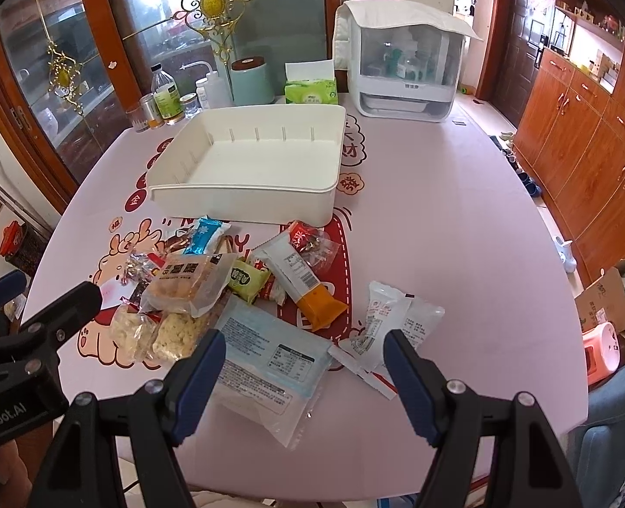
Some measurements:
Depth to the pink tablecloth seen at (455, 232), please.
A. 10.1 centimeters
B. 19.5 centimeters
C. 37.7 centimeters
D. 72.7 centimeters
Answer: C
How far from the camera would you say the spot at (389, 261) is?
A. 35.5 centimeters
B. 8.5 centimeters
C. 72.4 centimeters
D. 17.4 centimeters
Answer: A
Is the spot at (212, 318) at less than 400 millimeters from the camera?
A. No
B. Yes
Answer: B
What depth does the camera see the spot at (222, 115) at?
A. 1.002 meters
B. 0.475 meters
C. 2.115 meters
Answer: B
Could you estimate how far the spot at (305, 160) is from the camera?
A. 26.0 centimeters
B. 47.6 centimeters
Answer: B
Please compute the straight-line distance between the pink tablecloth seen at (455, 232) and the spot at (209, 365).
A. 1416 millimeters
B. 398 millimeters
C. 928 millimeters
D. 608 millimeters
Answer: B
